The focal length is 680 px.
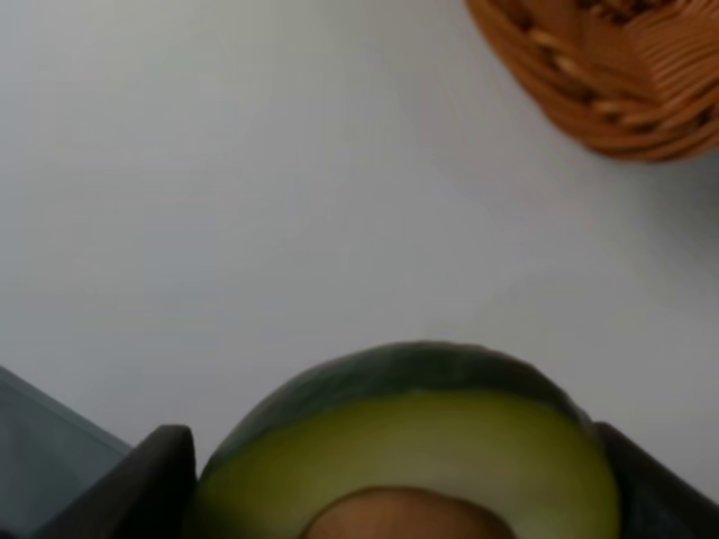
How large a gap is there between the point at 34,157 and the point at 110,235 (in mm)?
37

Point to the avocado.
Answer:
(404, 431)

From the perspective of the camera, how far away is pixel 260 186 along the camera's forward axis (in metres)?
0.247

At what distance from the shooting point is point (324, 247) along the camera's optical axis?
0.252 metres

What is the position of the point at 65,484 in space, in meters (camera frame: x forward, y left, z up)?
(0.278, 0.119, -0.086)

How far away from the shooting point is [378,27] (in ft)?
0.755

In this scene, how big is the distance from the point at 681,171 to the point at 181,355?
0.199 metres

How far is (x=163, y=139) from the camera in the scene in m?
0.244

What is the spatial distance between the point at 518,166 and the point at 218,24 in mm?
114

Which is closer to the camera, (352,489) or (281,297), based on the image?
(352,489)

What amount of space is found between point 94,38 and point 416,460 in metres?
0.207

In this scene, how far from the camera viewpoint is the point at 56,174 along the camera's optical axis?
250mm

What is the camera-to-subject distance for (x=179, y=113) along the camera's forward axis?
24.1 cm

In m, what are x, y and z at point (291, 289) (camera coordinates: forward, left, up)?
(0.257, 0.027, -0.007)

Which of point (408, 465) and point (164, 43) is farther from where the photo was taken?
point (164, 43)

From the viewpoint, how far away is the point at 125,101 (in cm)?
24.1

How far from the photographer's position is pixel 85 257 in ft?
0.846
